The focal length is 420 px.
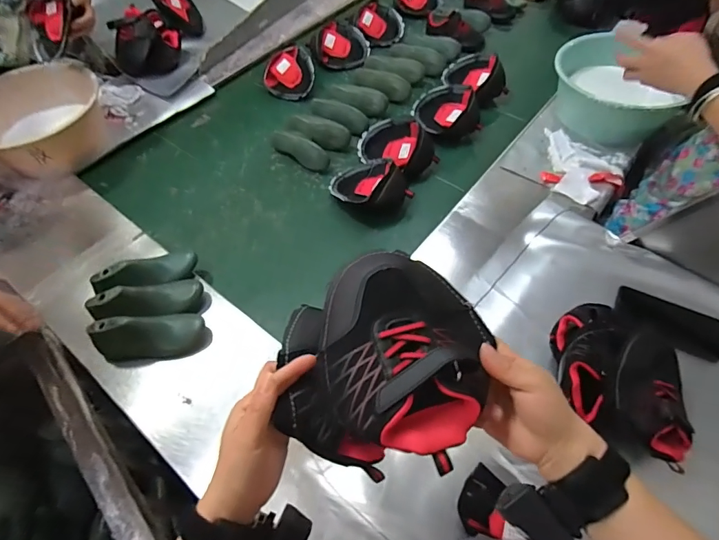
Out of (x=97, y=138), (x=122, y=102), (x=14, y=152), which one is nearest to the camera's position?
(x=14, y=152)

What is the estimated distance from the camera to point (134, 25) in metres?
1.11

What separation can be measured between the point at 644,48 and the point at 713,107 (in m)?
0.18

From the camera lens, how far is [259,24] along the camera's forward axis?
125.5 cm

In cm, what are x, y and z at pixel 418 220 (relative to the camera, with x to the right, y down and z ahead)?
(12.9, -10.9, 91.3)

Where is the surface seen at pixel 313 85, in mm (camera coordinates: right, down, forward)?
(-128, -508, 1150)

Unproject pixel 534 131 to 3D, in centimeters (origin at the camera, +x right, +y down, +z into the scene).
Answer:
(43.8, -34.5, 104.1)

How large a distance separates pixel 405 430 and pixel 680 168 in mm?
823

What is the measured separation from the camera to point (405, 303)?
0.36 m

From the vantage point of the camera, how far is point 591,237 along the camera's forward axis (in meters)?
0.81

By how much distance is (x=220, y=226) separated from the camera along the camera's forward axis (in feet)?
2.98

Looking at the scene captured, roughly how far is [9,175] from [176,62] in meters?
0.52

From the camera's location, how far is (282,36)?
1.31 m

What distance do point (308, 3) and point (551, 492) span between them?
60.61 inches

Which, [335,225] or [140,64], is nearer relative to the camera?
[335,225]

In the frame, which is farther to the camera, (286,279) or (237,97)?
(237,97)

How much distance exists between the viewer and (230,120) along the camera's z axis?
1.13 metres

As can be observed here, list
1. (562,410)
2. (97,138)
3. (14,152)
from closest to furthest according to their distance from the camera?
(562,410) < (14,152) < (97,138)

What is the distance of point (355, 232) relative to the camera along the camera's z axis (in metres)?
0.89

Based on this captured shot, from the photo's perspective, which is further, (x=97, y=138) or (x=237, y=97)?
(x=237, y=97)

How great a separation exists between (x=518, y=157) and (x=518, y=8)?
2.394ft

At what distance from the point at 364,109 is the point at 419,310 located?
84.8 centimetres

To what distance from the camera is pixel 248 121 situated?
111.5 centimetres
